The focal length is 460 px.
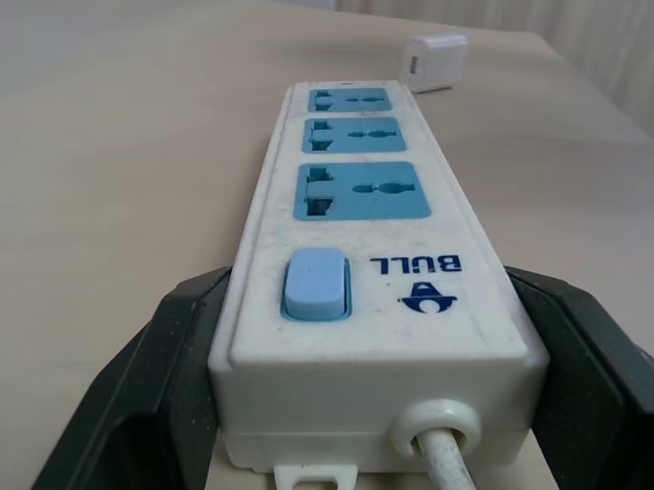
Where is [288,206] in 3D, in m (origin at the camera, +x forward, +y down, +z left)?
(0.117, -0.010, 0.010)

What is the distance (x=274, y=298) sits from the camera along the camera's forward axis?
8.7cm

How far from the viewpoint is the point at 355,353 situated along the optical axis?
0.076 meters

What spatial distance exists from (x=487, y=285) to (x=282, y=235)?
4.5 cm

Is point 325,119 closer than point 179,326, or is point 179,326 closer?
point 179,326

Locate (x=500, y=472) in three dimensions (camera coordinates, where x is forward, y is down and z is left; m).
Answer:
(0.093, 0.046, -0.035)

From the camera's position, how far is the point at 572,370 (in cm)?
7.0

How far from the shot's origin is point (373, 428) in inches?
3.27

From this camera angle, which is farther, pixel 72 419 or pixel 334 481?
pixel 334 481

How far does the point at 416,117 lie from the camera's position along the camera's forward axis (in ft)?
0.572

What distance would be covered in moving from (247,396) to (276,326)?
1.3cm

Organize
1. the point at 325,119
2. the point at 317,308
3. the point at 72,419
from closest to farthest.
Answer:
the point at 72,419 → the point at 317,308 → the point at 325,119

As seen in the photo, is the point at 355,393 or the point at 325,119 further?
the point at 325,119

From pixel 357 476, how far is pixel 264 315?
40 mm

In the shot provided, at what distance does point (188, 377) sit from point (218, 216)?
0.356 feet

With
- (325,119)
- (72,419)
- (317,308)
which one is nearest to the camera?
(72,419)

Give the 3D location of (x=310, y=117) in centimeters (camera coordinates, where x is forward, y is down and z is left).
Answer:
(17.6, -4.9, 0.6)

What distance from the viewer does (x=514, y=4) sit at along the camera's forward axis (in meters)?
1.015

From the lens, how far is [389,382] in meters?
0.078

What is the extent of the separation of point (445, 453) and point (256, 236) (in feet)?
0.198

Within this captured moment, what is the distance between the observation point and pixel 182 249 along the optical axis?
0.497 feet

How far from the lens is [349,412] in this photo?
8.1 cm
